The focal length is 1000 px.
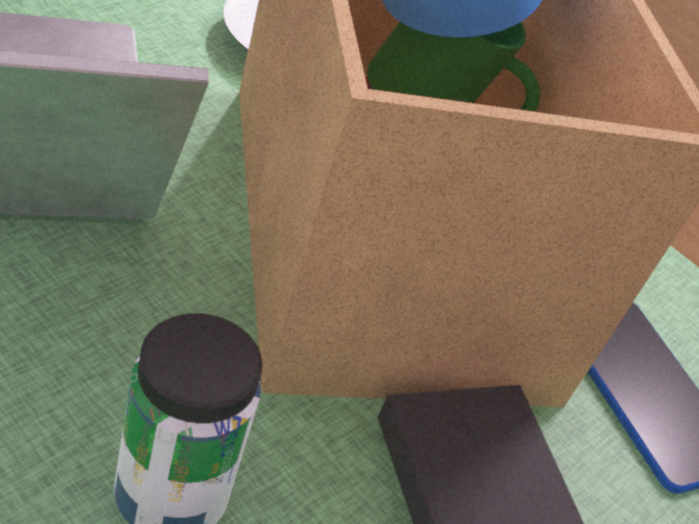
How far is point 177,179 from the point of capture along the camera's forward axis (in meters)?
0.711

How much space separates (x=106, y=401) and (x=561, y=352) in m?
0.271

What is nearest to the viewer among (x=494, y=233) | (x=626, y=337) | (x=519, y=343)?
(x=494, y=233)

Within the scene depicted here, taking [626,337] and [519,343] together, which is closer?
[519,343]

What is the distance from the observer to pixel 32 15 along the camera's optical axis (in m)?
0.785

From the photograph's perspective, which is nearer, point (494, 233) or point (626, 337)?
point (494, 233)

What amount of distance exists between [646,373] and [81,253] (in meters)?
0.385

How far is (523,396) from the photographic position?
0.613 m

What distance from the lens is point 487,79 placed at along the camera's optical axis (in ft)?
2.185

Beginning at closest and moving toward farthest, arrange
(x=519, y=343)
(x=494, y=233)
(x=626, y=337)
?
1. (x=494, y=233)
2. (x=519, y=343)
3. (x=626, y=337)

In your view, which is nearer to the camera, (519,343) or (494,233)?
(494,233)

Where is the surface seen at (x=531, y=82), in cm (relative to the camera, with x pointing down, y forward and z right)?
(-12.0, 66.5, 12.2)

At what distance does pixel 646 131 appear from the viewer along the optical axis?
49.0 cm

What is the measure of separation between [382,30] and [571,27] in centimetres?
16.1

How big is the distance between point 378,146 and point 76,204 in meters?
0.247

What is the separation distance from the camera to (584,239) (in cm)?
53.4

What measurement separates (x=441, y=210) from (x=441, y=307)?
0.076 m

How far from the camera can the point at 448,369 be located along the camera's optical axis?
60.3 centimetres

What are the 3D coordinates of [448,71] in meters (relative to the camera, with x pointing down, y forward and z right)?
(-0.125, 0.653, 0.065)

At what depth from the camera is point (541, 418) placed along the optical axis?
0.637 m

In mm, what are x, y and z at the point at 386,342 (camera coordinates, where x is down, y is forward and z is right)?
(46, 576, 21)

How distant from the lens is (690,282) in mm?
774

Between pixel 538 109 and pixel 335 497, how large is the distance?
31.4 cm
